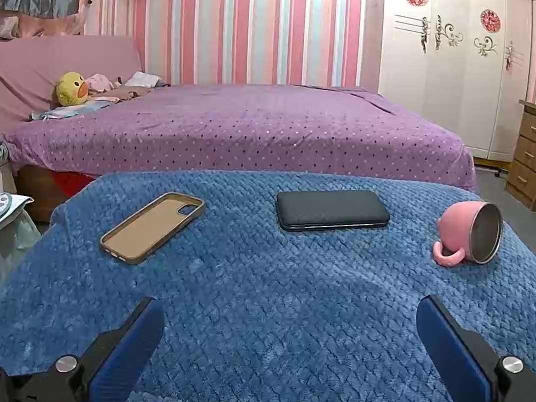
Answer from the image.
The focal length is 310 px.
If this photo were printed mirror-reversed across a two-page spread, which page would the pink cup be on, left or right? Left
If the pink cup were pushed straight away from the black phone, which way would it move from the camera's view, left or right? Right
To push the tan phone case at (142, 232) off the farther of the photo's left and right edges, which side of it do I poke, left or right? Left
